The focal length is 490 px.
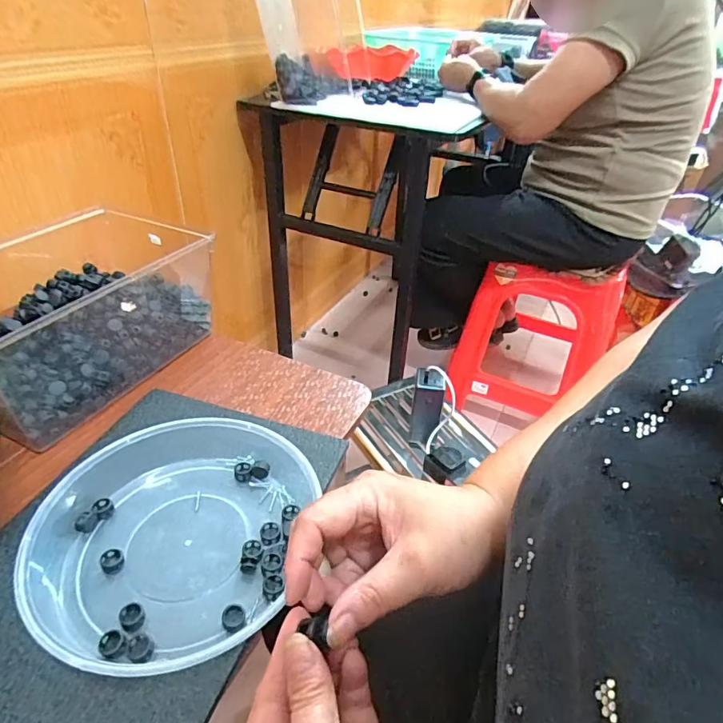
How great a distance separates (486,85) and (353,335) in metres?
0.864

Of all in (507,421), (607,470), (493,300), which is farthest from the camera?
(507,421)

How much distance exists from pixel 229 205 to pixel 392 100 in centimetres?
49.6

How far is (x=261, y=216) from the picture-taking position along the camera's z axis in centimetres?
139.5

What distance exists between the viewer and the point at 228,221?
4.333 feet

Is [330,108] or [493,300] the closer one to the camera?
[330,108]

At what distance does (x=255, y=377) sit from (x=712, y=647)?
1.851 ft

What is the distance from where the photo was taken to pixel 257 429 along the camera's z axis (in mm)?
489

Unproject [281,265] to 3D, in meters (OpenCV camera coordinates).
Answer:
(-0.255, -0.303, 1.548)

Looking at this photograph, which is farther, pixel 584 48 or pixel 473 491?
pixel 584 48

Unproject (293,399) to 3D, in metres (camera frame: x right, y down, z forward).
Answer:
(-0.084, 0.047, 0.599)

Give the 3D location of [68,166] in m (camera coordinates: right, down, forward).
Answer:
(-0.529, -0.351, 0.879)

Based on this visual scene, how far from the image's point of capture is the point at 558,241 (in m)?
1.034

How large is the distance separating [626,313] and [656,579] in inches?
63.28

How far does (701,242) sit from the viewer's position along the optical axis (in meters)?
1.447

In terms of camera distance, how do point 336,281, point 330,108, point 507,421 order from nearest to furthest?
point 330,108, point 507,421, point 336,281

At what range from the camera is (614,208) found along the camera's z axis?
102.8cm

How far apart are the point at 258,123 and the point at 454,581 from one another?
1.200 metres

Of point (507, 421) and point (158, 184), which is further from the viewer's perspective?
point (507, 421)

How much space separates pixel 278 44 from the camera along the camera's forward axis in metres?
1.232

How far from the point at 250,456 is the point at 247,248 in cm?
102.0

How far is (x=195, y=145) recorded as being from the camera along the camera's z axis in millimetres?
1158

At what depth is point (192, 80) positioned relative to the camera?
111.5 centimetres
